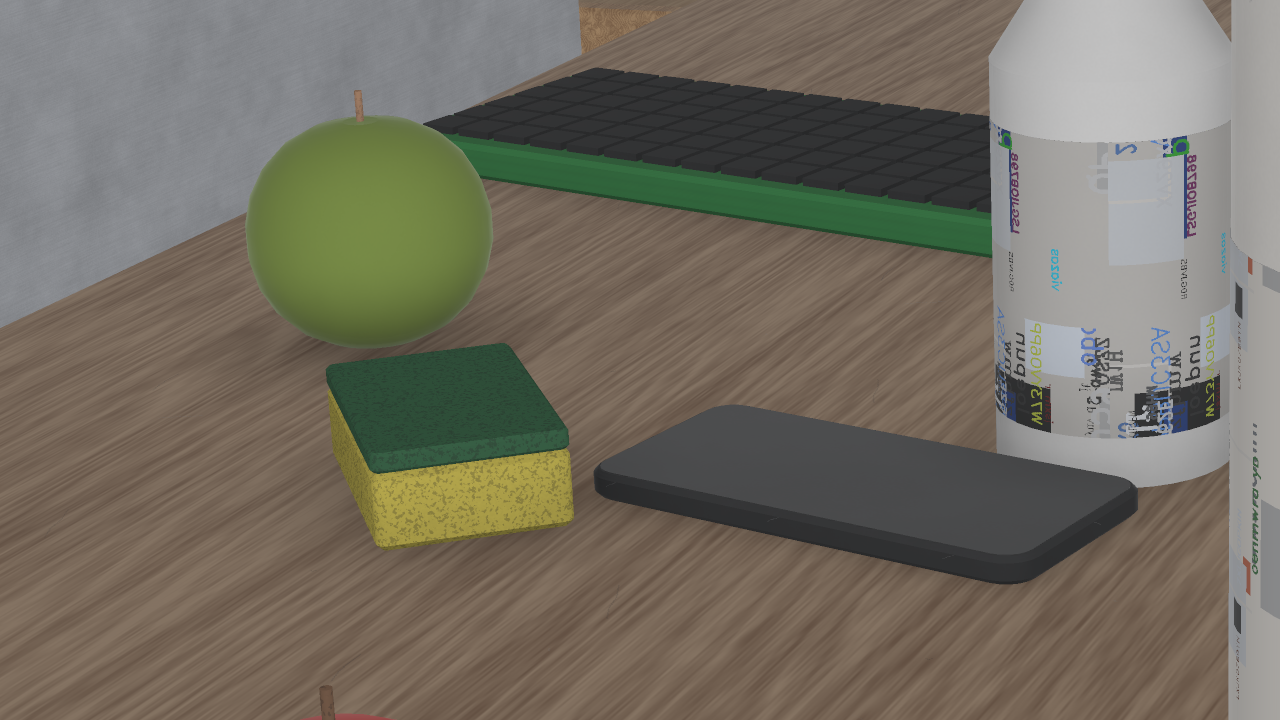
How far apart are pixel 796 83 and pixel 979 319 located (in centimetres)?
36.1

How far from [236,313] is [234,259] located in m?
0.07

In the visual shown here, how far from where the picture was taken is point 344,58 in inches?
71.79

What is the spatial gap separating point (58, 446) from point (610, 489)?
0.614ft

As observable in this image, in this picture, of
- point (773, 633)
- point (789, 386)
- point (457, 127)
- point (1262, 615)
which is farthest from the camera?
point (457, 127)

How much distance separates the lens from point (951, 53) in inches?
56.06

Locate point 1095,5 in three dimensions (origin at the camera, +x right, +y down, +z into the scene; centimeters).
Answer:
(12.4, -9.7, 85.6)

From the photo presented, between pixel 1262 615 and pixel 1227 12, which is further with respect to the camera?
pixel 1227 12

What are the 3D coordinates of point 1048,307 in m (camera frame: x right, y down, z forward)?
(0.114, -0.015, 0.877)

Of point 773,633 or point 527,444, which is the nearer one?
point 773,633

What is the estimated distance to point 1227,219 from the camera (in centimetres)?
87.8

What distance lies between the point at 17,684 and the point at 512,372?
191mm

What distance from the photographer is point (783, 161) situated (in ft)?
3.91

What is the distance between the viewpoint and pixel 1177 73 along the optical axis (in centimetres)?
85.2

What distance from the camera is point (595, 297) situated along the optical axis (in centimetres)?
109.1

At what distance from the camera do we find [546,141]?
1.24 metres

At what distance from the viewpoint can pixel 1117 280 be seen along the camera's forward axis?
867 mm
